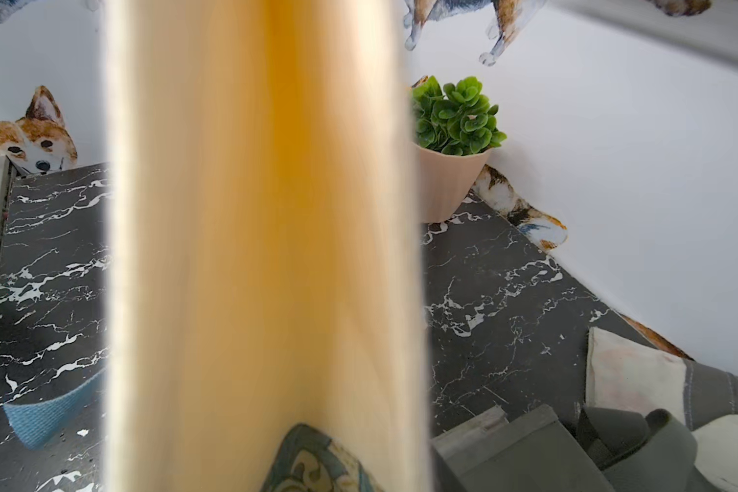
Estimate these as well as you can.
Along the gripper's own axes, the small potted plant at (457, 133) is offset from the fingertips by 16.1 centimeters right, 4.7 centimeters up and 38.6 centimeters forward.
